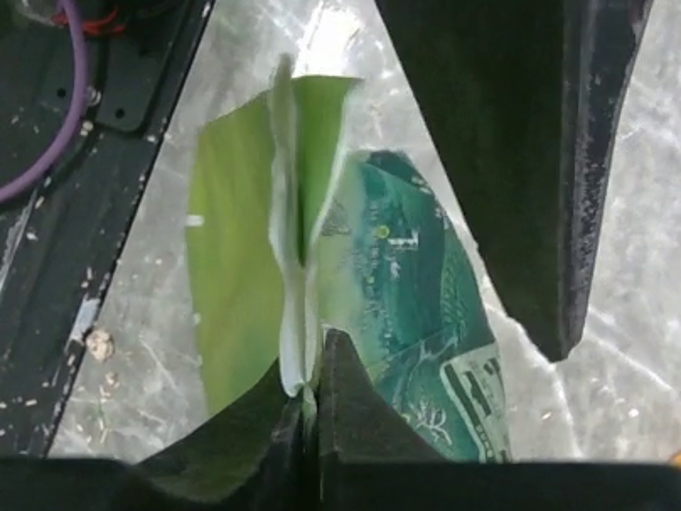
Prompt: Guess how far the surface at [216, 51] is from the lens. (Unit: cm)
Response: About 41.6 cm.

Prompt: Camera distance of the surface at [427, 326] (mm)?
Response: About 276 mm.

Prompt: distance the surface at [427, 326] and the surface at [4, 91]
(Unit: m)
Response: About 0.317 m.

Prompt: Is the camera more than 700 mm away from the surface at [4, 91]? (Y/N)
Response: N.

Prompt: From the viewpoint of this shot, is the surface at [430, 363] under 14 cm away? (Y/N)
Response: N.

